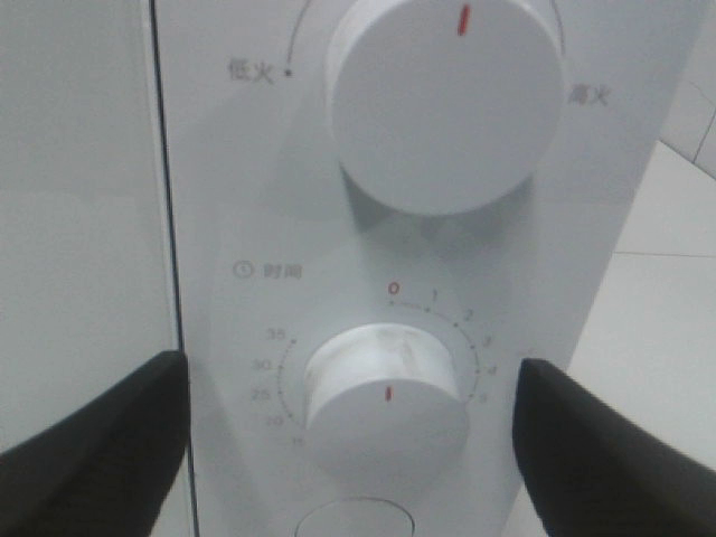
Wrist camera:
What left/right and up/down correction puts the large white round power knob at (448, 101) dead ahead of the jaws?
right: 1.3 cm, then up: 6.3 cm

Give the straight-line distance between the small white round timer dial at (386, 392) and the tool tip.
0.8 cm

